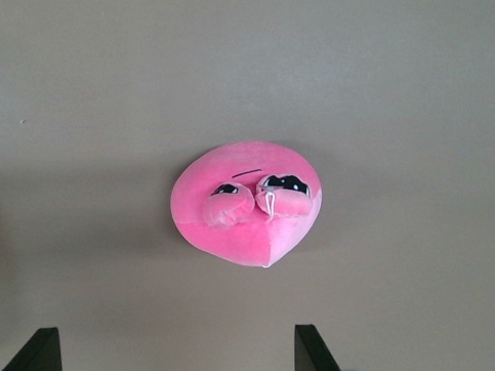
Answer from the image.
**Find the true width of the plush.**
16.5 cm

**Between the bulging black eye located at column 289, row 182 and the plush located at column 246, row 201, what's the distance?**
5.1 cm

